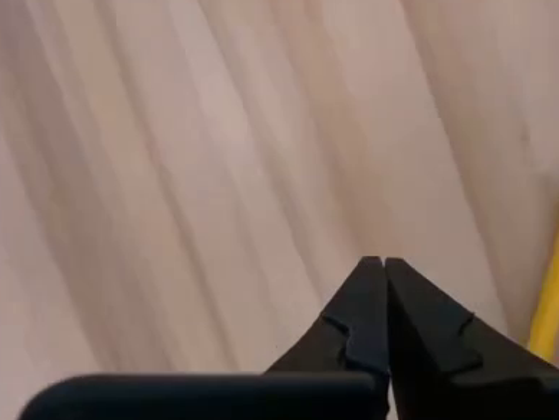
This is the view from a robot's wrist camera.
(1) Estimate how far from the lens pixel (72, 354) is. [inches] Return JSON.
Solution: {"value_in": 7.3}
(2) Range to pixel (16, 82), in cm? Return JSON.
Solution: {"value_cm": 17.0}
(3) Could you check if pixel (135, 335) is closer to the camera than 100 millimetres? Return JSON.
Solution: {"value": false}
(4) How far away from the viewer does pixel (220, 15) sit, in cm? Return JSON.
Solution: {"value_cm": 14.7}
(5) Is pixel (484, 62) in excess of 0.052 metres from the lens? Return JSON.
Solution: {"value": true}
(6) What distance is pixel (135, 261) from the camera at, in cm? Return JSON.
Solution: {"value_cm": 17.1}
